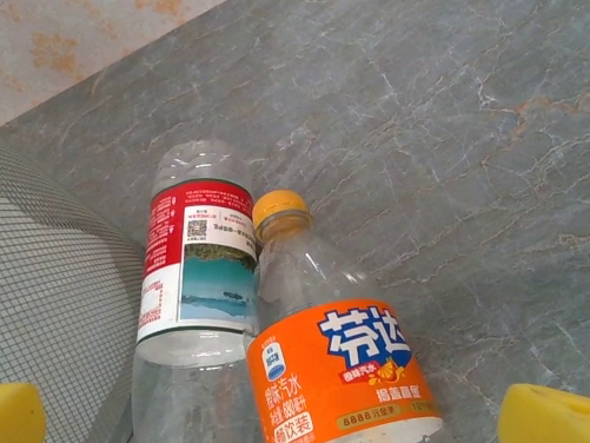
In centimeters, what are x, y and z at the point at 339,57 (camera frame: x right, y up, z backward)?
(3.3, 12.3, -34.8)

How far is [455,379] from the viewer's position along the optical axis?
0.697ft

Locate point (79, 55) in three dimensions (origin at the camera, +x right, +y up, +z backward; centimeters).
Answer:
(-23.6, 18.2, -49.4)

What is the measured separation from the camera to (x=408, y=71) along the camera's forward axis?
1.031ft

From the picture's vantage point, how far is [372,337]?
0.177 metres

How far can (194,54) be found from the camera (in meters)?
0.436

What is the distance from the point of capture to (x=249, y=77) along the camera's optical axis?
0.384m

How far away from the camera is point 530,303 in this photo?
0.215m

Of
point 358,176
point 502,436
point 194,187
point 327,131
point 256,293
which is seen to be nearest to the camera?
point 502,436

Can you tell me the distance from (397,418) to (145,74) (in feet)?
1.355

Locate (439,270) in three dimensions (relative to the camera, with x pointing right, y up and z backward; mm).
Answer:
(74, -25, -240)

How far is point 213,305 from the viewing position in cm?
22.5

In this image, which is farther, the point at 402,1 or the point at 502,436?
the point at 402,1

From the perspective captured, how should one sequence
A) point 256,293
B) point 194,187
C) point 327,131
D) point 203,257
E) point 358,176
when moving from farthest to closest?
point 327,131 → point 358,176 → point 194,187 → point 203,257 → point 256,293

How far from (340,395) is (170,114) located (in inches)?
12.49

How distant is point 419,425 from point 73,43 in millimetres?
499

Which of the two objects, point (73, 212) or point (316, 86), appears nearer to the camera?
point (73, 212)

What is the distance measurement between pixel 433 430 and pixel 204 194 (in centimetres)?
16.4

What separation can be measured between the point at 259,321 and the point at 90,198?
10.55 inches

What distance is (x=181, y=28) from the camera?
47.1cm

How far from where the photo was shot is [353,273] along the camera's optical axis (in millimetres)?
209

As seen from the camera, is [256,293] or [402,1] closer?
[256,293]

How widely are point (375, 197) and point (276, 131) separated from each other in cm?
10.1
